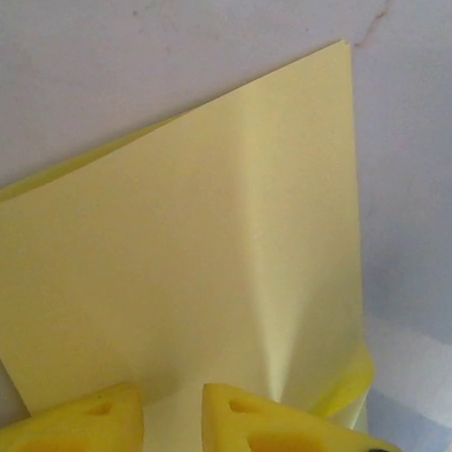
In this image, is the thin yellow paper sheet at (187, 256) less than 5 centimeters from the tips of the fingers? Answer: yep
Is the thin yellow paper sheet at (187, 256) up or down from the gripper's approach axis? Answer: up
